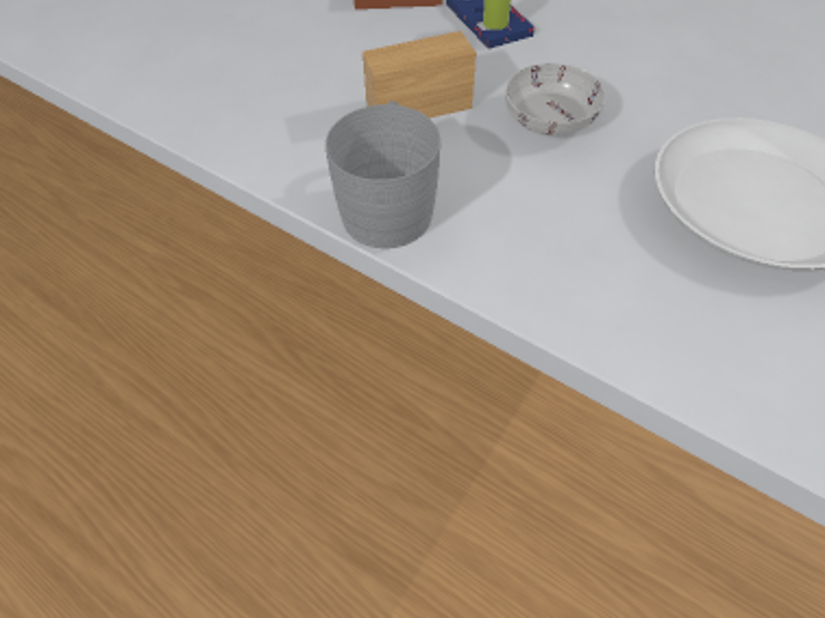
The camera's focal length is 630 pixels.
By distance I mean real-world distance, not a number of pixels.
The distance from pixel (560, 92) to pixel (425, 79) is 127 millimetres.
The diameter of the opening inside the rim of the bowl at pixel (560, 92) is 79 millimetres.
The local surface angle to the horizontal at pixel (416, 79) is 89°.
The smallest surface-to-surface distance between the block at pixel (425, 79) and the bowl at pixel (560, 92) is 27 millimetres.
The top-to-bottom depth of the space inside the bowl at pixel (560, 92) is 22 millimetres.
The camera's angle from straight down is 34°.
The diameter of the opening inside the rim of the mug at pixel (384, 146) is 76 millimetres.
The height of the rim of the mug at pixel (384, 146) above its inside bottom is 70 millimetres.
